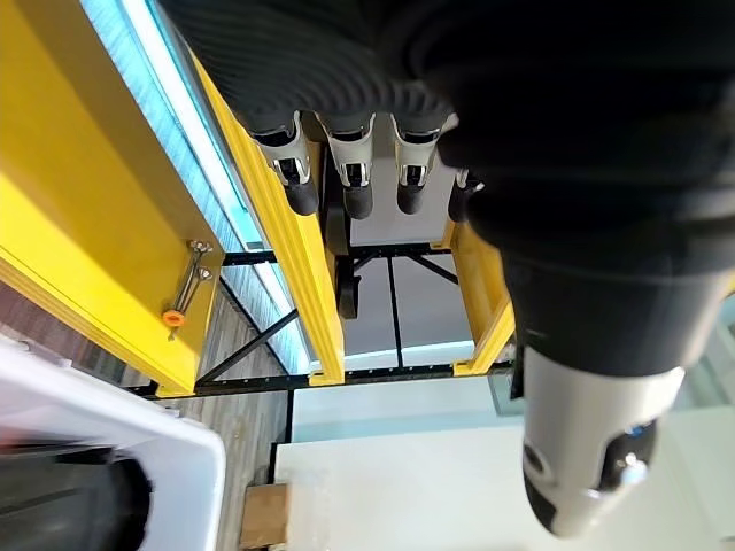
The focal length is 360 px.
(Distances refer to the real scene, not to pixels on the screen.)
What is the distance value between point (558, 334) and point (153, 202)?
87.5cm

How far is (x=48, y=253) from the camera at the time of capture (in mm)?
503

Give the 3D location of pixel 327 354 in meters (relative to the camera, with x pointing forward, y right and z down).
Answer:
(0.767, -0.102, 0.125)

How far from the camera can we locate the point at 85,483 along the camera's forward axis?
1.044 ft

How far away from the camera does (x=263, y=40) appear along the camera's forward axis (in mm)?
73

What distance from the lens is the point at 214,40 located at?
0.07 m

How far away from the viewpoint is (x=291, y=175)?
0.486 ft

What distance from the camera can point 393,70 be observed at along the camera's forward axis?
68 mm

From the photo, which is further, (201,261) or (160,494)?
(201,261)

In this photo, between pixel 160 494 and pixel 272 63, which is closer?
pixel 272 63

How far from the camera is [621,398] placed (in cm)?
6.1

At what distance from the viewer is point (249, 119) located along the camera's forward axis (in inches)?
4.11

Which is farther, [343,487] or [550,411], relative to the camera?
[343,487]

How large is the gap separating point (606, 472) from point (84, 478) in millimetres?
409

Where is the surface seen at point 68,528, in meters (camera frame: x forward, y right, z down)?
(0.300, -0.259, 0.197)

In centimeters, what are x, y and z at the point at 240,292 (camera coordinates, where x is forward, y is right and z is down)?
(159.3, -59.8, -1.7)

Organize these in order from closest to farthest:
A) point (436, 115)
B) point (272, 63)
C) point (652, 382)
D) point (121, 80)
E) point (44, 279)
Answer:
point (652, 382) → point (272, 63) → point (436, 115) → point (44, 279) → point (121, 80)

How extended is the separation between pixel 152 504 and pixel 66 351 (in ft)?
1.92

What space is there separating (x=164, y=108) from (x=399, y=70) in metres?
1.34

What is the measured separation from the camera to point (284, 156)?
13.4 centimetres

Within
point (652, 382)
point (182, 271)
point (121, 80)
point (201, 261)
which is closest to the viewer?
point (652, 382)

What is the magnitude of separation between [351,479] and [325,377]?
1292 millimetres

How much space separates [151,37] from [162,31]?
36 millimetres
